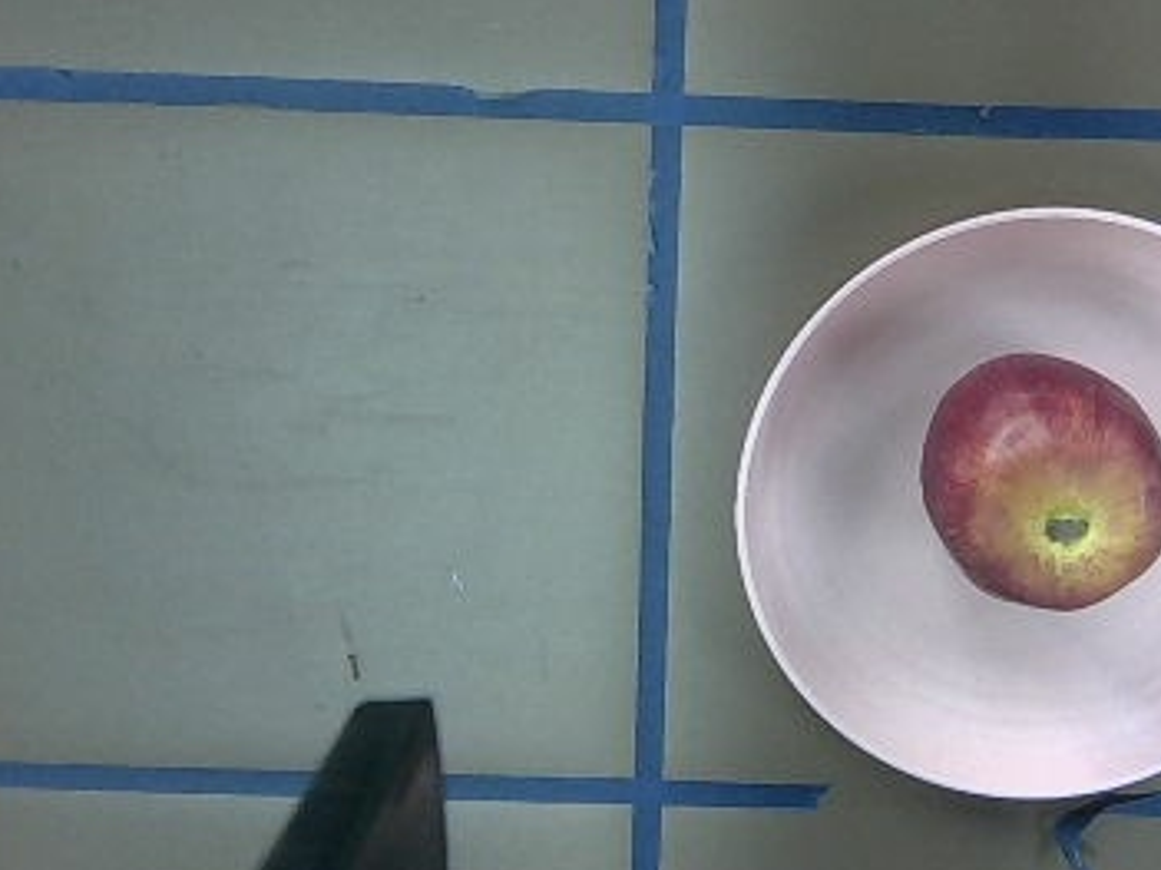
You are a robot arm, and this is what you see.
which one's actually smaller, the bowl seen at (987,696) or the apple seen at (1046,481)?
apple
Up or down in the image: which way must the bowl seen at (987,696) move to reach the apple seen at (1046,481)?
up
